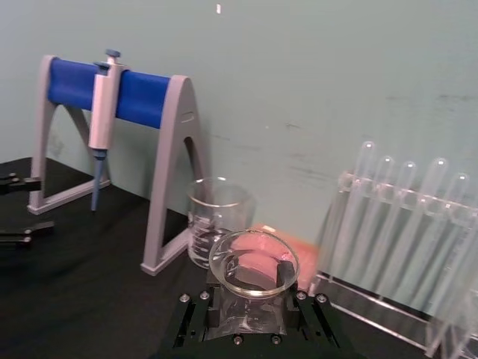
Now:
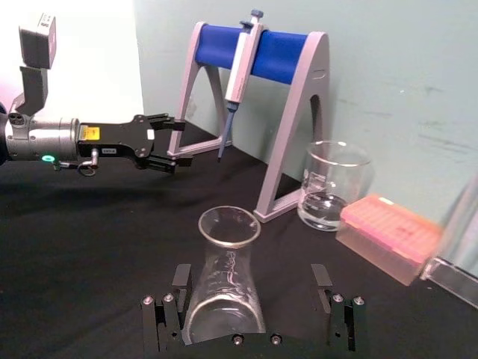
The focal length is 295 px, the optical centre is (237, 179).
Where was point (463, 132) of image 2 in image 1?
[320, 162]
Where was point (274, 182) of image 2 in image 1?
[159, 229]
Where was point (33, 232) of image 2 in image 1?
out of view
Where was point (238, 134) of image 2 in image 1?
[116, 172]
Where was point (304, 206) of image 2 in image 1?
[194, 249]
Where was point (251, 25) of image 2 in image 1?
[107, 67]
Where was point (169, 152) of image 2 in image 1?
[30, 207]
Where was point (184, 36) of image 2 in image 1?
[33, 65]
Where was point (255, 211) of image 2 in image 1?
[143, 265]
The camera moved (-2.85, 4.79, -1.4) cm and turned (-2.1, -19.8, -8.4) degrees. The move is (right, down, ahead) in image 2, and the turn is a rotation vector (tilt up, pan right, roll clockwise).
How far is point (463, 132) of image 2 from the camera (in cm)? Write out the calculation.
Same point in image 1: (320, 162)
Lens distortion: small
Without the rotation = (320, 162) rotated by (2.1, 19.8, 8.4) degrees = (450, 170)
Shift in y = 170 - 132 = 38 px
Pixels from centre = 170 - 179 = -9 px
Depth = (focal length × move down - pixels from centre × move ahead) / shift = (295 × 4.79 - (-9) × (-1.4)) / 38 = (1413.05 - 12.6) / 38 = 1400.45 / 38 = 36.9 cm
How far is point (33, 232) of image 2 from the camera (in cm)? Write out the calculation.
Same point in image 1: out of view, so can't triangulate
Estimated depth ≈ 40.9 cm
